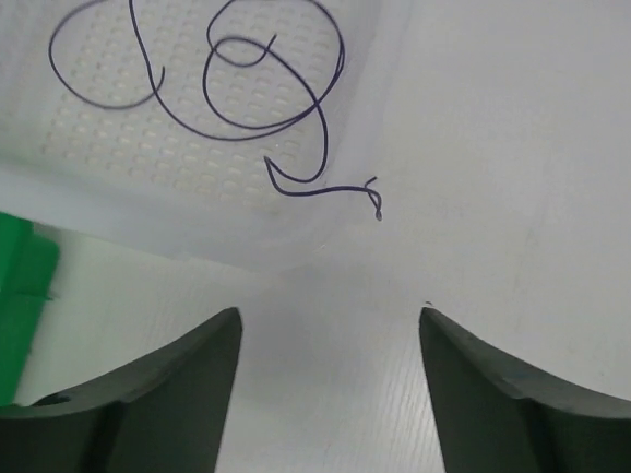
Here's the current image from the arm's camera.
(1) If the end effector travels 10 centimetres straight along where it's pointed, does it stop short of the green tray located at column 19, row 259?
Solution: No.
